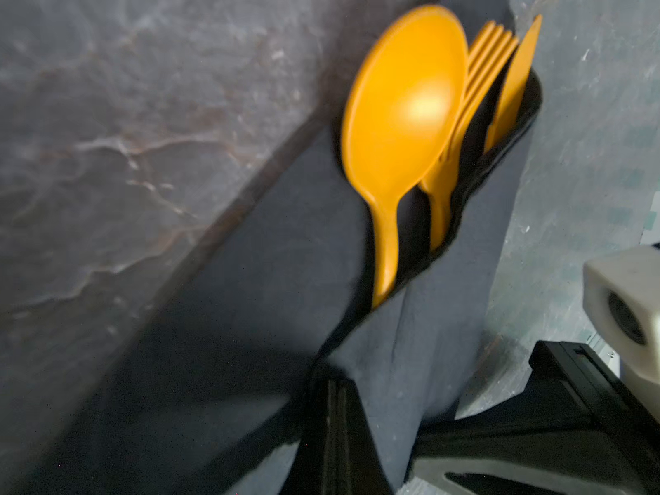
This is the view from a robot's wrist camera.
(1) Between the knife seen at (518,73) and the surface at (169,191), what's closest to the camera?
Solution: I'd say the surface at (169,191).
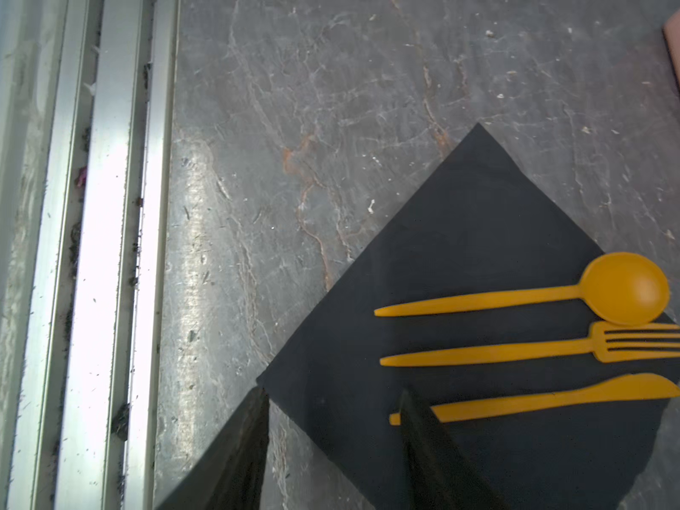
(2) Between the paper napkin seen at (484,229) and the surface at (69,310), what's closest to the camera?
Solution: I'd say the surface at (69,310).
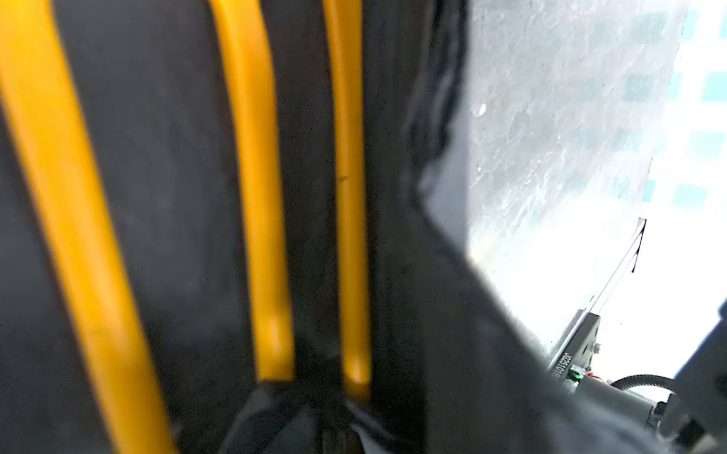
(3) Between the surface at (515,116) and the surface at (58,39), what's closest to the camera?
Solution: I'd say the surface at (58,39).
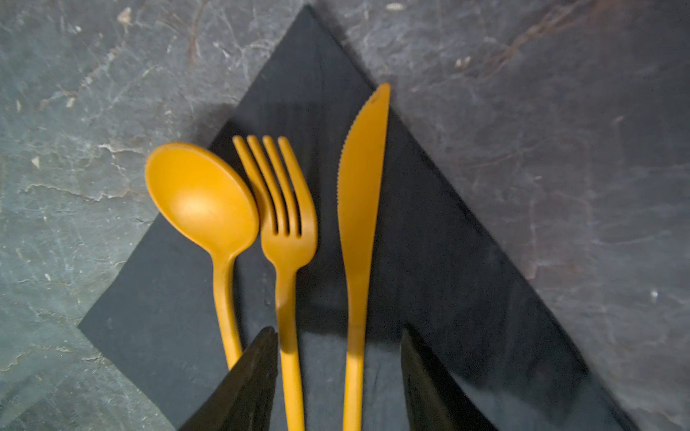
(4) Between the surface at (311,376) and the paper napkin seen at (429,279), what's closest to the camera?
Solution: I'd say the paper napkin seen at (429,279).
